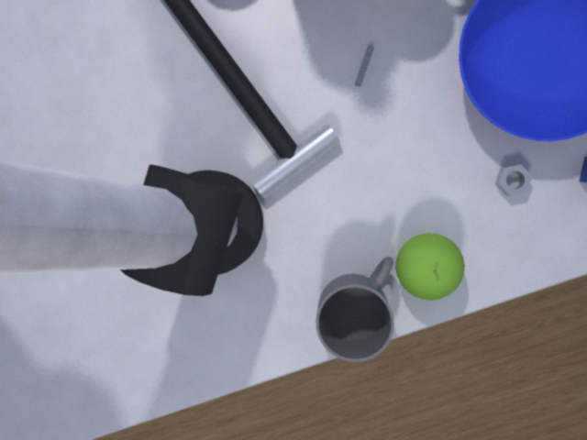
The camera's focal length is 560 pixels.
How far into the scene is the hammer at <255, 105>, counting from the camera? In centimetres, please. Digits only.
64
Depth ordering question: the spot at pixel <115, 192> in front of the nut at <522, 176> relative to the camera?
yes
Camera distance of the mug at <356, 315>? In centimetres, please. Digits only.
67
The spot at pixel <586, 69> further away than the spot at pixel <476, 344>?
no
